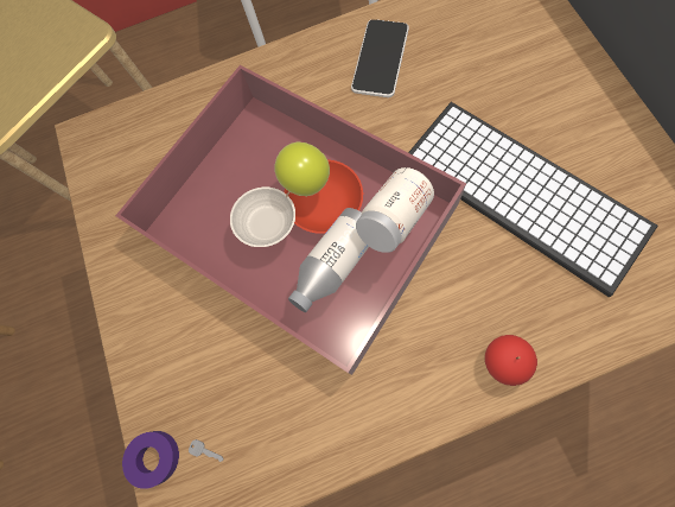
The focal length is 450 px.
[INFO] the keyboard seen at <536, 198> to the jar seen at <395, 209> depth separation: 4 inches
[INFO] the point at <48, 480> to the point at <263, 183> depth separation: 22 inches
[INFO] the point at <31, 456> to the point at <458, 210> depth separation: 24 inches
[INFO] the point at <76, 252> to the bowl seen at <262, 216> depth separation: 32 inches
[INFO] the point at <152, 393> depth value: 26 inches
